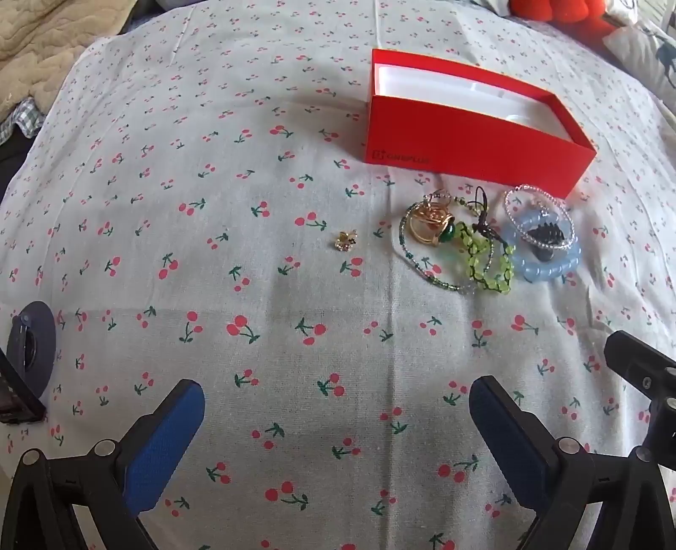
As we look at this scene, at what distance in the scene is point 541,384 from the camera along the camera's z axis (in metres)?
0.14

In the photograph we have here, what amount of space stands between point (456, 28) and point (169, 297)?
49.3 cm

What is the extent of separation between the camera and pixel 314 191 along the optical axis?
19.3cm

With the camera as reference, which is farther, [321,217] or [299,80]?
[299,80]

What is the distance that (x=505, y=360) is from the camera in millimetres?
145

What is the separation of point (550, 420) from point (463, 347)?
0.213 ft

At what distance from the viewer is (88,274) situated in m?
0.17

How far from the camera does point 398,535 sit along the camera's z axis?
0.10 metres

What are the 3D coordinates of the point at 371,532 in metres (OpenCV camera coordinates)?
(0.015, 0.110, 0.105)

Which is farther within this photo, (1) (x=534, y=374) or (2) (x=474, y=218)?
(2) (x=474, y=218)

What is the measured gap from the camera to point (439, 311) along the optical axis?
6.32 inches

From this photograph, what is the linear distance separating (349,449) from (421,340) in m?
0.06

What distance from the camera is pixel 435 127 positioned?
6.99 inches

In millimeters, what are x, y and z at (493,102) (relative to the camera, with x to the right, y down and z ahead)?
(133, -156, 210)

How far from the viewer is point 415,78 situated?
0.21 m

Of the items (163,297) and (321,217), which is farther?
(321,217)

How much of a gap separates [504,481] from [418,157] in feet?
0.68

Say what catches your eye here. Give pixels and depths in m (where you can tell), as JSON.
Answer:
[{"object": "green stone", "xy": [448, 232], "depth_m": 0.177}, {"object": "small gold earring", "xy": [347, 241], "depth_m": 0.179}, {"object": "green bead bracelet", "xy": [482, 269]}, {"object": "open red box", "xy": [472, 143], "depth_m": 0.183}, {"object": "blue bead bracelet", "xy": [545, 270]}, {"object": "clear bead bracelet", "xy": [537, 198]}]
